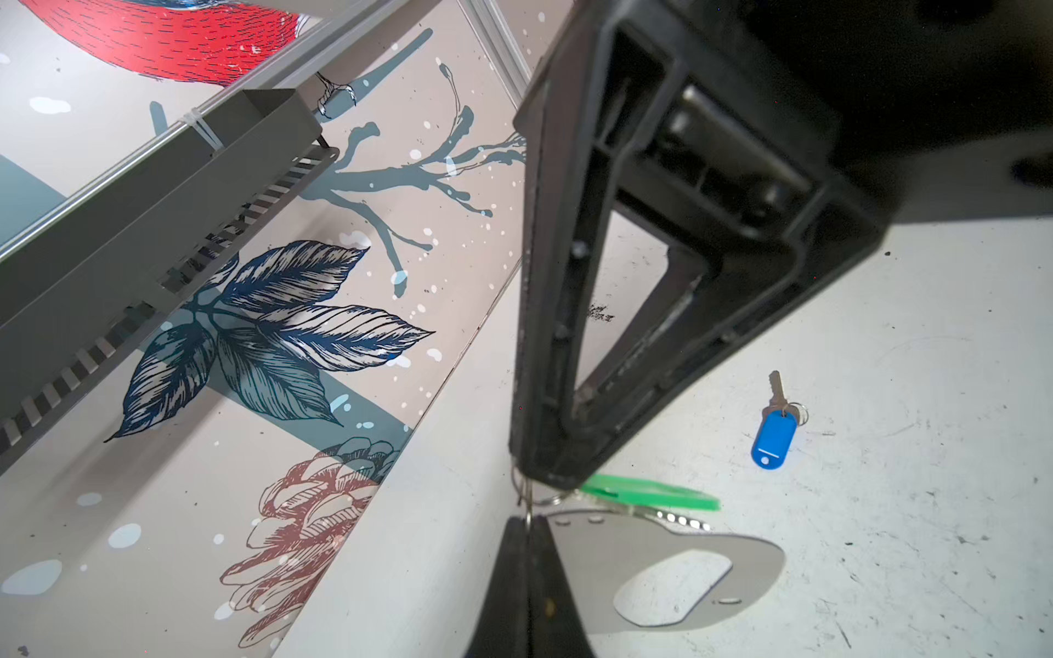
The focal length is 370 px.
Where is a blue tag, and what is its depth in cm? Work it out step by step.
Location: (769, 451)
Edges: (762, 467), (785, 413)
Size in the image = √((785 - 762)² + (467 - 413)²) = 59 px
Physical size ≈ 4.6 cm
Depth = focal length × physical size / size in the image = 370 × 4.6 / 59 = 28.8 cm
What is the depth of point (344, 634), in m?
0.411
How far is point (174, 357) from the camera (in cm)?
41.3
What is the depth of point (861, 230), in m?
0.066
